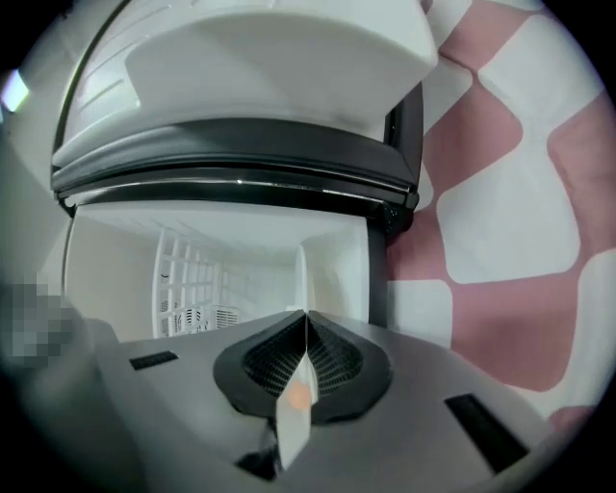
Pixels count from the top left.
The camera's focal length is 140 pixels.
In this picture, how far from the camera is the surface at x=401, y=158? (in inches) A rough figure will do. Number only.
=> 3
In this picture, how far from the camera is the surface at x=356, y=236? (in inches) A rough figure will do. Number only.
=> 5
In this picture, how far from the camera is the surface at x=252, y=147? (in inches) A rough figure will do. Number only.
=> 3
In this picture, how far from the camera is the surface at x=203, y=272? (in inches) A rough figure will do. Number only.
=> 9
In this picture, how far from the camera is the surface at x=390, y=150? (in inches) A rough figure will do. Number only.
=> 3
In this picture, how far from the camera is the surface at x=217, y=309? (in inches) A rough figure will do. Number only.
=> 11
